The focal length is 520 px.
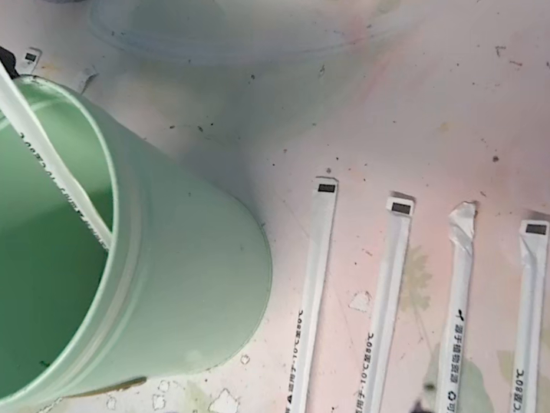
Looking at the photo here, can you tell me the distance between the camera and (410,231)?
29.8 cm

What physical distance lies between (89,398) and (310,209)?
0.569 feet

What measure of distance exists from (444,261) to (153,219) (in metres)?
0.170

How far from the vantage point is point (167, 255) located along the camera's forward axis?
0.654 ft

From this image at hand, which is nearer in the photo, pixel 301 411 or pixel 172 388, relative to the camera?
pixel 301 411

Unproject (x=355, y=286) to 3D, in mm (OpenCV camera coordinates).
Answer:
(46, 41, 301)

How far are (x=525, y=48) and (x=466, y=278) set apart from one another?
0.431 feet

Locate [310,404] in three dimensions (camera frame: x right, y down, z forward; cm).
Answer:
(2.0, 9.9, 29.7)

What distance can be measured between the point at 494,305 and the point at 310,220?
0.108 metres

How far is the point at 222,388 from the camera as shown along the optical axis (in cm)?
31.2

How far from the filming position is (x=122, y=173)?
0.176 metres

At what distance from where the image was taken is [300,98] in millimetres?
332

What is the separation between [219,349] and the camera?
11.27 inches

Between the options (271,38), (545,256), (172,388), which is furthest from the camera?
(271,38)

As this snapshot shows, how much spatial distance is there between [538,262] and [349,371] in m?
0.114

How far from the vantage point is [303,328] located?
30.3cm

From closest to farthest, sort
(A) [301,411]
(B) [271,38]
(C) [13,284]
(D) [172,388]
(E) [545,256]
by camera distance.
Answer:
(C) [13,284] → (E) [545,256] → (A) [301,411] → (D) [172,388] → (B) [271,38]

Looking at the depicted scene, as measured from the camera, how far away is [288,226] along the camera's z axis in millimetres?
318

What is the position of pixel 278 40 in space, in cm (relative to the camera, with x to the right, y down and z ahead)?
(0.3, -10.6, 34.5)

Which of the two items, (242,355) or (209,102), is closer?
(242,355)

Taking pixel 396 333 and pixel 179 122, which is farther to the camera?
pixel 179 122

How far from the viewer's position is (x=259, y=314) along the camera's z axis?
308 millimetres
